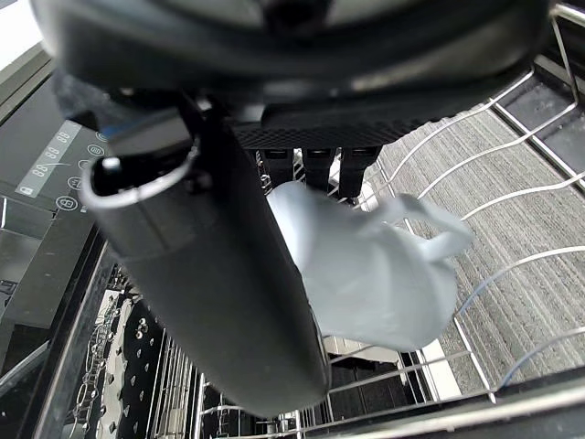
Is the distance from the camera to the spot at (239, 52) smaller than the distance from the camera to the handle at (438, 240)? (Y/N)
Y

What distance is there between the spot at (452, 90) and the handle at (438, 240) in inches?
5.2 inches

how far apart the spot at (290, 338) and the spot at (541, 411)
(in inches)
4.8 inches

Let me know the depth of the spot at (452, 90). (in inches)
1.9 inches

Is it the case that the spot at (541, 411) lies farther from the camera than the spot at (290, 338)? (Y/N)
Y

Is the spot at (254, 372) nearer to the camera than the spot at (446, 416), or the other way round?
The spot at (254, 372)

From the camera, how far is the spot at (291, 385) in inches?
3.0 inches

